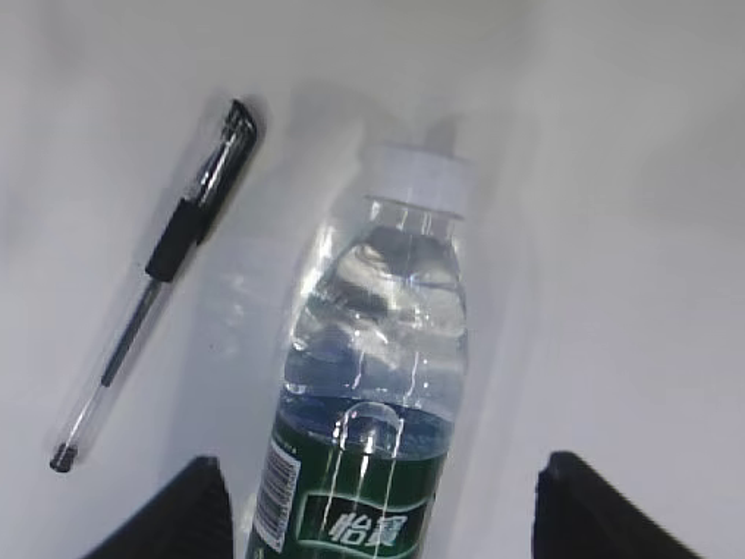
Which direction, left or right, would you tug the pen at (200, 204) to get it nearer the middle of the image?
Answer:
right
Horizontally speaking, is the bottle at (376, 358) between the pen at (200, 204) and the right edge of the image?
Answer:
yes
